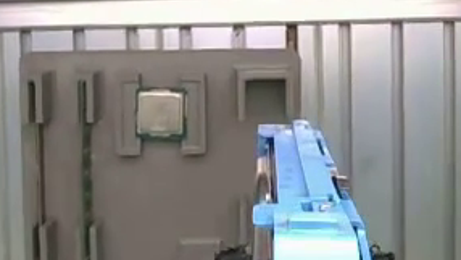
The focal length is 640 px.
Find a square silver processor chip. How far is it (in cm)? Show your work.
Location: (161, 107)
Opposite edges: (161, 89), (161, 138)
Size in pixels = 138 − 89 = 49 px
True size ≈ 3.5 cm
Depth = focal length × true size ÷ size in pixels = 640 × 3.5 ÷ 49 = 45.7 cm
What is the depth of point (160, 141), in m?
0.47
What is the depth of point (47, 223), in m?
0.46
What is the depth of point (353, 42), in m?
0.48
